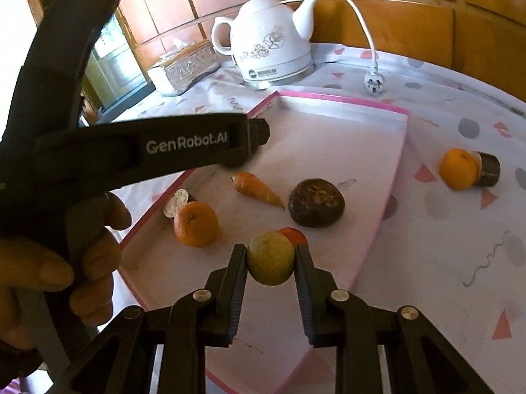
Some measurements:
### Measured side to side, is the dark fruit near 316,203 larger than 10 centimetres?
No.

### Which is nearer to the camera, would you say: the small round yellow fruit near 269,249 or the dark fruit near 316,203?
Closer: the small round yellow fruit

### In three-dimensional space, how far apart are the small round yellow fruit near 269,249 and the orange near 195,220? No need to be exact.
They're about 9 centimetres apart.

